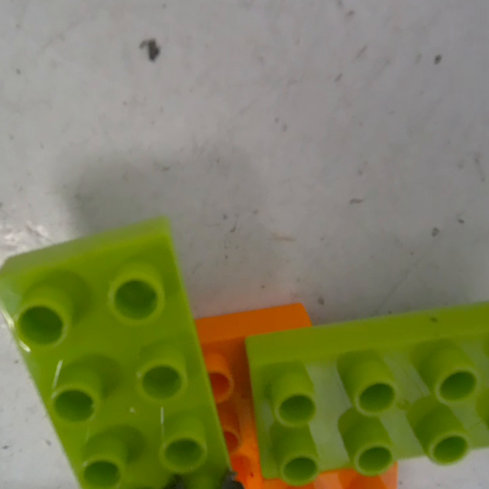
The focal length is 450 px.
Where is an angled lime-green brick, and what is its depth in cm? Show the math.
Position in the image: (91, 298)
Edge pixels: (47, 409), (204, 368)
Span in pixels = √((204 − 47)² + (409 − 368)²) = 162 px
True span ≈ 2.9 cm
Distance from the camera = focal length × true span ÷ span in pixels = 450 × 2.9 ÷ 162 = 8.1 cm
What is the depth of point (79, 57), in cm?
8.7
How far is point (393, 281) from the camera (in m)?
0.109
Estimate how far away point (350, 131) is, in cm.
9.5
